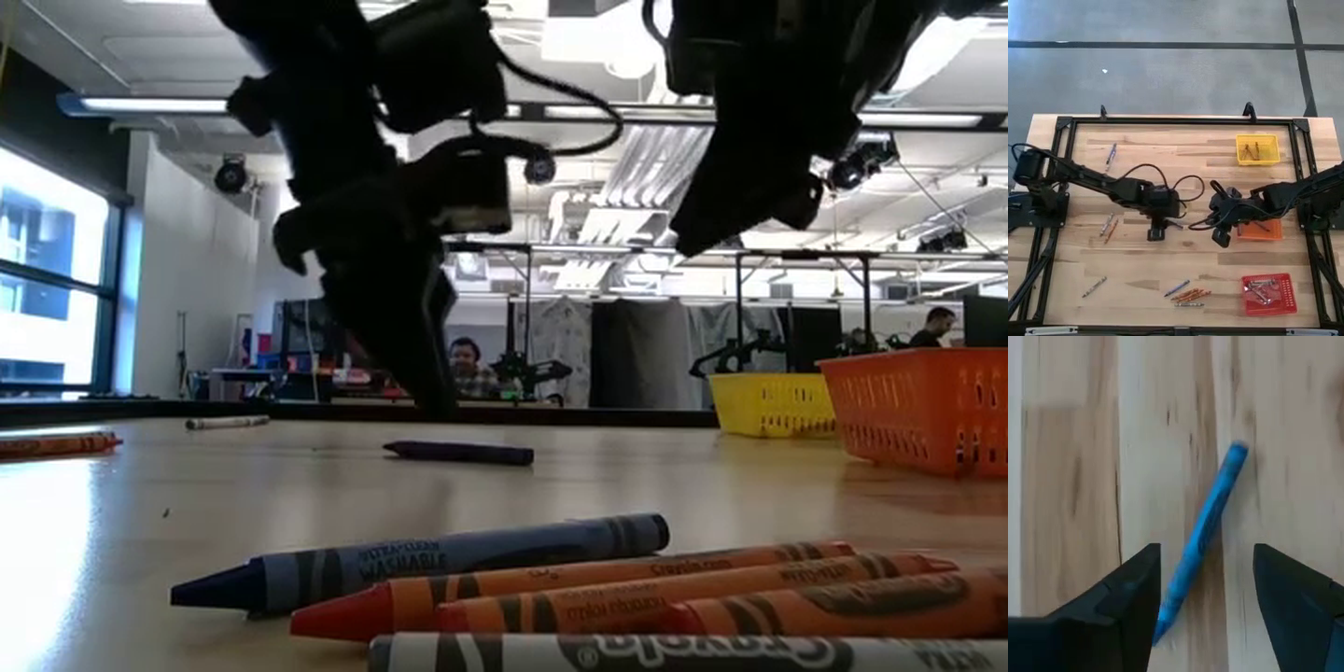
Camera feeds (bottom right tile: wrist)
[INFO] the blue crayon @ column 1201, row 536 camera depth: 0.129 meters.
